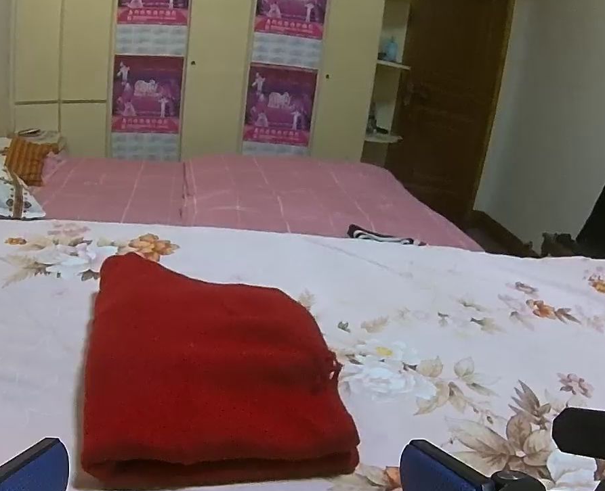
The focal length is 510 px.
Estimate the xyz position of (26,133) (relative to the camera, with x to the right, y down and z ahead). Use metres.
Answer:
(-1.492, -0.676, 2.480)

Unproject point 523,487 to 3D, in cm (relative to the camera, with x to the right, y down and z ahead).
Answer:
(4.6, 4.6, 8.6)

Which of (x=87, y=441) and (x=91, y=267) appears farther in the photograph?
(x=91, y=267)

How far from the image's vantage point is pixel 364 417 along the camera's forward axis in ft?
1.469

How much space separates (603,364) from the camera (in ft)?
2.027

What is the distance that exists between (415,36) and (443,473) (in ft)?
11.649

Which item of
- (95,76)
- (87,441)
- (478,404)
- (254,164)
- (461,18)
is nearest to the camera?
(87,441)

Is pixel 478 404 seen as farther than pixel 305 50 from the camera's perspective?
No

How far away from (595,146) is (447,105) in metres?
1.143

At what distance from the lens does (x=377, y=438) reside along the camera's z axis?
0.423m

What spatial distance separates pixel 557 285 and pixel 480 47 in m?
3.067

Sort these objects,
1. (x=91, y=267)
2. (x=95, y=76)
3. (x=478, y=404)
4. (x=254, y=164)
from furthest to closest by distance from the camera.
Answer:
(x=95, y=76) > (x=254, y=164) > (x=91, y=267) > (x=478, y=404)

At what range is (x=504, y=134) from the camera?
3.631m

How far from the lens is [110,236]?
72.5 centimetres

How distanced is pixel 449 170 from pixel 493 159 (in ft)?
1.361

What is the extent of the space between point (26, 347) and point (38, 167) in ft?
5.597

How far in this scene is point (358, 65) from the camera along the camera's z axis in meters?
2.847

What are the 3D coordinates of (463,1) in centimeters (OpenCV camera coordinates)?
(117.6, -176.2, 319.1)

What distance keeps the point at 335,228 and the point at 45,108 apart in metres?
1.944

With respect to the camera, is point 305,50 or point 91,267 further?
point 305,50

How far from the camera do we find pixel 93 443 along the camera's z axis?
31.5 cm

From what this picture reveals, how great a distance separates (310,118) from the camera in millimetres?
2918

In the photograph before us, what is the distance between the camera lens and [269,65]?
274.0 cm
